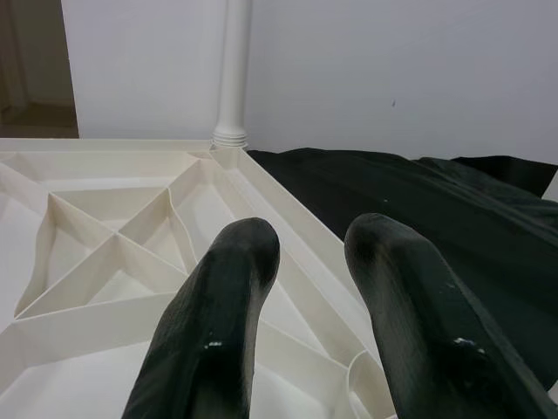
Operator: Check which of the point at column 235, row 115 and the point at column 44, row 273 is farther from the camera.
Robot: point at column 235, row 115
Operator: How far away from the viewer does the point at column 223, row 43 sit? [cm] No need to be exact. Digits only.
Robot: 46
Operator: For my depth test, please say which of the point at column 477, row 305 and the point at column 107, row 58 is the farther object.
Robot: point at column 107, row 58
Operator: what is distance of the point at column 366, row 296 to the camera
[cm] No need to be exact. Digits only.
Robot: 9
